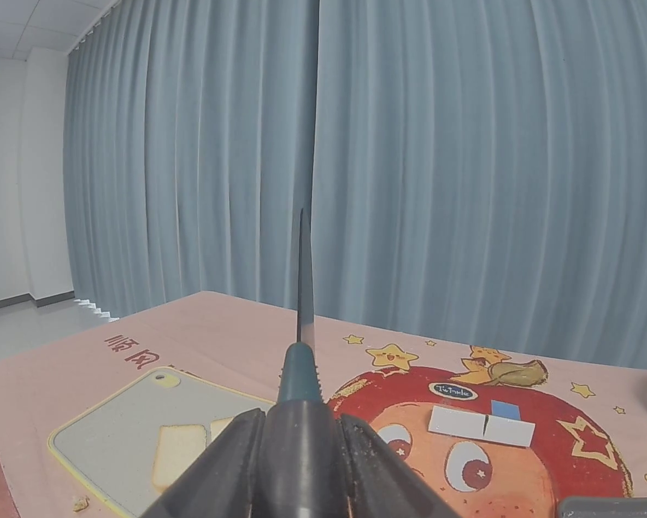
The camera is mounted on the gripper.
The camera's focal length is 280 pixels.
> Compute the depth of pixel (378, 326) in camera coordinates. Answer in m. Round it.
1.10 metres
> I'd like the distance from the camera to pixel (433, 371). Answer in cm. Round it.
40 centimetres
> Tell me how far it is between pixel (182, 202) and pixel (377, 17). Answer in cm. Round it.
128 centimetres
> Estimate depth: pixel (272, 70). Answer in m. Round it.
1.08 metres
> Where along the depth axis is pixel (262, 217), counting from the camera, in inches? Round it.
47 inches
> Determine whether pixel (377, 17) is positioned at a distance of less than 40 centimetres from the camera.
No
